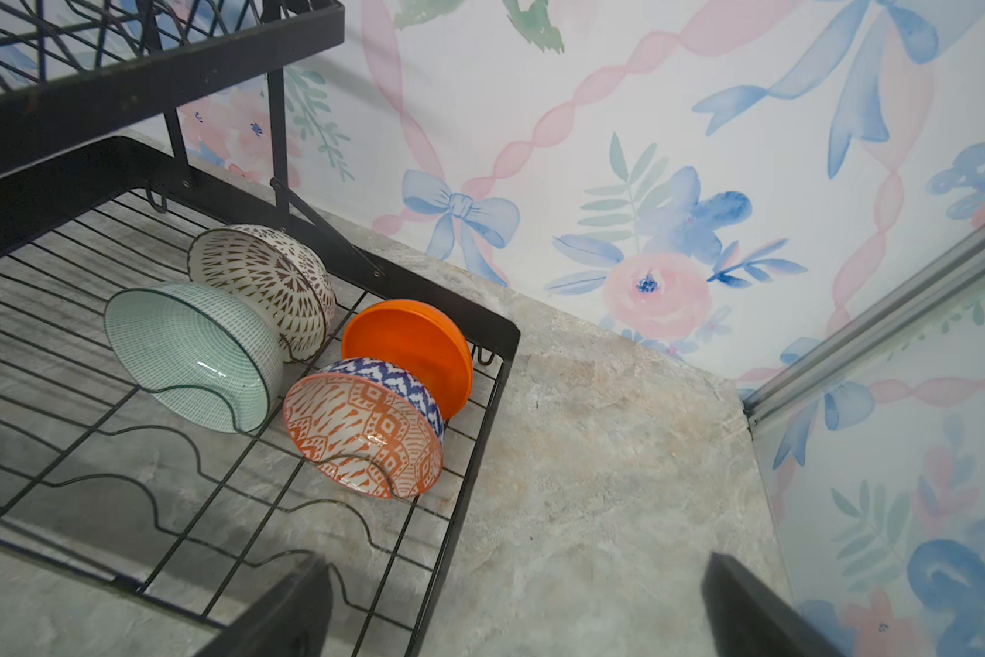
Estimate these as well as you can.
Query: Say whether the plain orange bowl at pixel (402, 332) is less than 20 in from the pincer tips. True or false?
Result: true
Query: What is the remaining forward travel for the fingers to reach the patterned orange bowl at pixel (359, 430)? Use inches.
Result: roughly 8.0 in
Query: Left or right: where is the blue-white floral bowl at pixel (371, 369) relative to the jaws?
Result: left
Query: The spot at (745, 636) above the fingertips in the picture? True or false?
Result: false
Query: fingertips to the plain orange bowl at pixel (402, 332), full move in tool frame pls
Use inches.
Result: left: 3.7 in; down: 1.9 in; forward: 9.4 in
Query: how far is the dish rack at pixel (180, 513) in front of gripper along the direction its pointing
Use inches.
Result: roughly 5.3 in
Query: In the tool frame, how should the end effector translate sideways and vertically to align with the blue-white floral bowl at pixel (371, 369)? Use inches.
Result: left: 3.7 in; down: 1.5 in
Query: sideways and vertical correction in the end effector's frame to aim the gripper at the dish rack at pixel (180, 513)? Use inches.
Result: left: 9.0 in; down: 5.0 in
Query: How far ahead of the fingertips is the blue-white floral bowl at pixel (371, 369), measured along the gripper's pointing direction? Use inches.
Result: roughly 6.4 in
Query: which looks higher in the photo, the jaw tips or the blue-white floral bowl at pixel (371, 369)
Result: the blue-white floral bowl at pixel (371, 369)
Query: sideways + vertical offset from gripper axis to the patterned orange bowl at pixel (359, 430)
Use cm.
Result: left: 12.9 cm; down: 11.4 cm
